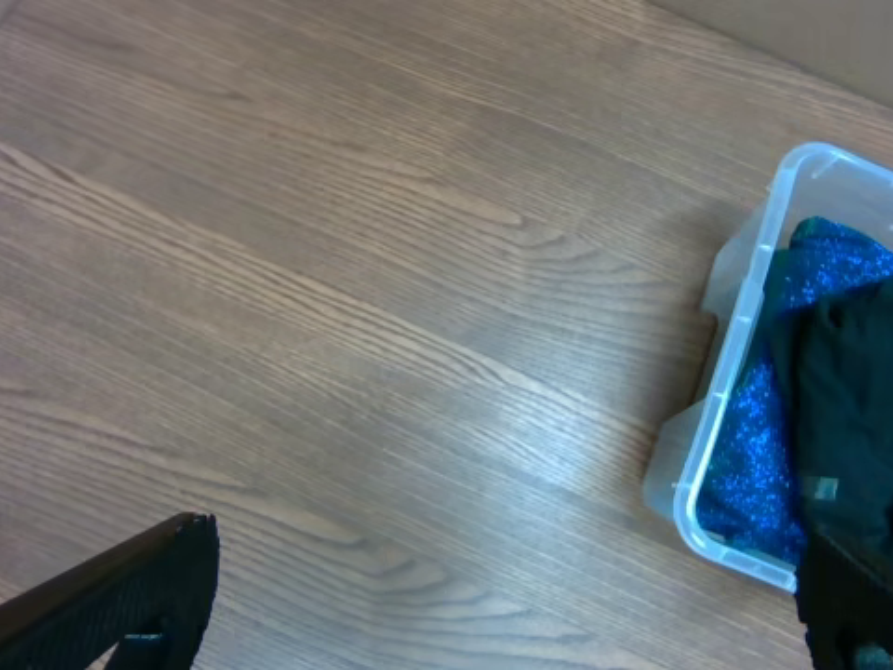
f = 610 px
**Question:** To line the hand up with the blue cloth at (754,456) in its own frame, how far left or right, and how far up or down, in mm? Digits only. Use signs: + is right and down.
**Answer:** [152, 154]

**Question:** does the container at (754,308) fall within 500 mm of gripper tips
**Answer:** yes

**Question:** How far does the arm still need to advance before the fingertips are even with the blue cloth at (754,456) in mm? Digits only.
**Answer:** 226

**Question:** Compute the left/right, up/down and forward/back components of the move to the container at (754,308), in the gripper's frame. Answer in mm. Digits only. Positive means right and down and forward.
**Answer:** [153, 74, 269]

